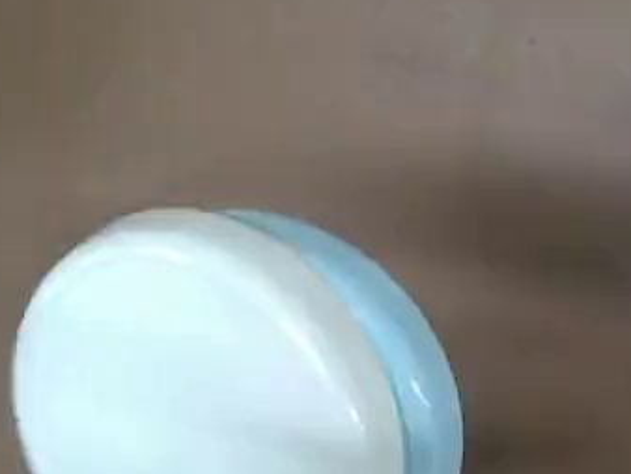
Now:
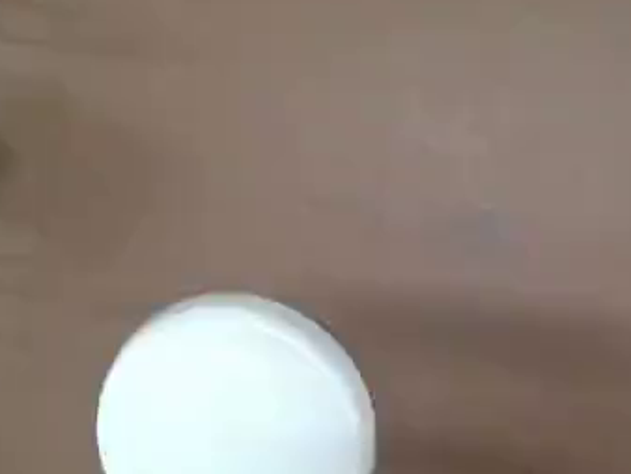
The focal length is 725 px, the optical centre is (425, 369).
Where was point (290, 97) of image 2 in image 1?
out of view
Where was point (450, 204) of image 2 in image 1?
[611, 87]
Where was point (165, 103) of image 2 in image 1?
out of view
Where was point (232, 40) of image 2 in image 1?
out of view
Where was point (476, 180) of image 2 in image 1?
out of view
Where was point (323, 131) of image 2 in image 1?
out of view
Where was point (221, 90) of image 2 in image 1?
out of view
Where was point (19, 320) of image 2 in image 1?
out of view
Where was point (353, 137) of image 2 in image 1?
out of view
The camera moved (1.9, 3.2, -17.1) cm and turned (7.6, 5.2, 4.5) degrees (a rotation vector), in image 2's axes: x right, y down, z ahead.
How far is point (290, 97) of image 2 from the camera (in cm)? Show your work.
In image 1: out of view, so can't triangulate
Depth ≈ 42.8 cm
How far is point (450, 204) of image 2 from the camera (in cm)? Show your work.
In image 1: (611, 87)
Lens distortion: small
With the camera's turn undone = (611, 87) rotated by (-7.6, -5.2, -4.5) degrees = (519, 186)
Parallax in x = 519 − 450 = 69 px
Pixels from centre = 519 − 425 = 94 px
Depth = (focal length × move right − pixels from centre × move ahead) / parallax = (725 × 1.9 − 94 × (-17.1)) / 69 = (1377.5 − (-1607.4)) / 69 = 2984.9 / 69 = 43.3 cm
